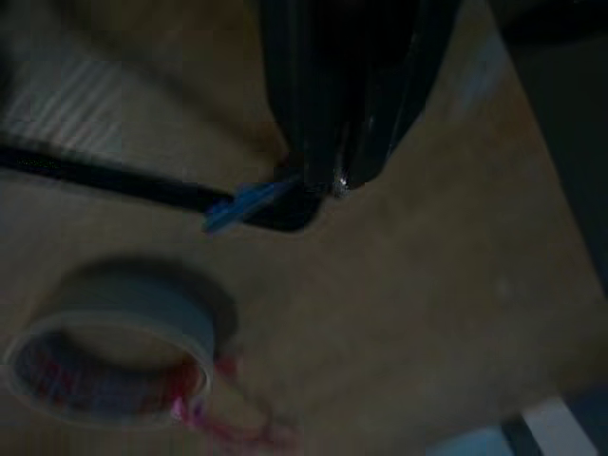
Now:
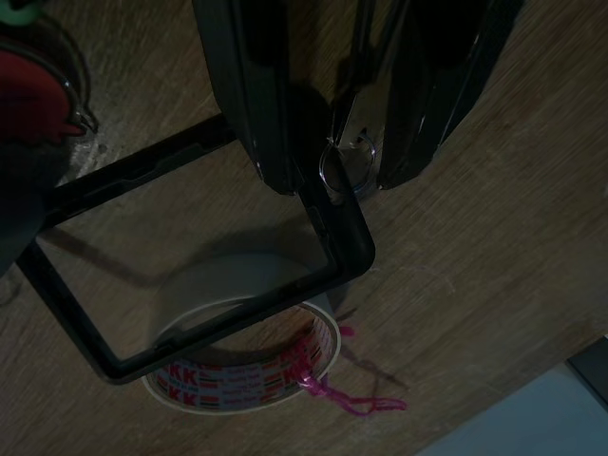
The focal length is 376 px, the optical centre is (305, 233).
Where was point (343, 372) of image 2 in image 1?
[233, 404]
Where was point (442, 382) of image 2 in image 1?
[336, 435]
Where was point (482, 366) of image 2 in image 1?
[378, 428]
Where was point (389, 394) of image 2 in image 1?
[281, 435]
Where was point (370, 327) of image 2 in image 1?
[262, 367]
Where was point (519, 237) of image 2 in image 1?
[414, 316]
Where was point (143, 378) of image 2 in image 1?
[8, 368]
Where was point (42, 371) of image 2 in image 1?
out of view
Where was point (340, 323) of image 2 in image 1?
[231, 357]
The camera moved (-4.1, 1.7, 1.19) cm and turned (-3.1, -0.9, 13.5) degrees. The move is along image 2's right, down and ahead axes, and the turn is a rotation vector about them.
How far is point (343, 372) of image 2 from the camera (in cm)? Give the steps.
Match in image 1: (233, 404)
Lens distortion: small
Corrected for the turn = (233, 404) rotated by (3.1, 0.9, -13.5) degrees = (279, 391)
Parallax in x = 279 - 343 = -64 px
Pixels from centre = 279 - 305 = -26 px
Depth = (focal length * move right - pixels from centre * move ahead) / parallax = (376 * (-4.1) - (-26) * 1.19) / (-64) = (-1541.6 - (-30.94)) / (-64) = -1510.66 / (-64) = 23.6 cm
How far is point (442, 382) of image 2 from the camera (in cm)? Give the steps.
Match in image 1: (336, 435)
Lens distortion: small
Corrected for the turn = (336, 435) rotated by (3.1, 0.9, -13.5) degrees = (384, 397)
Parallax in x = 384 - 442 = -58 px
Pixels from centre = 384 - 305 = 79 px
Depth = (focal length * move right - pixels from centre * move ahead) / parallax = (376 * (-4.1) - 79 * 1.19) / (-58) = (-1541.6 - 94.01) / (-58) = -1635.61 / (-58) = 28.2 cm
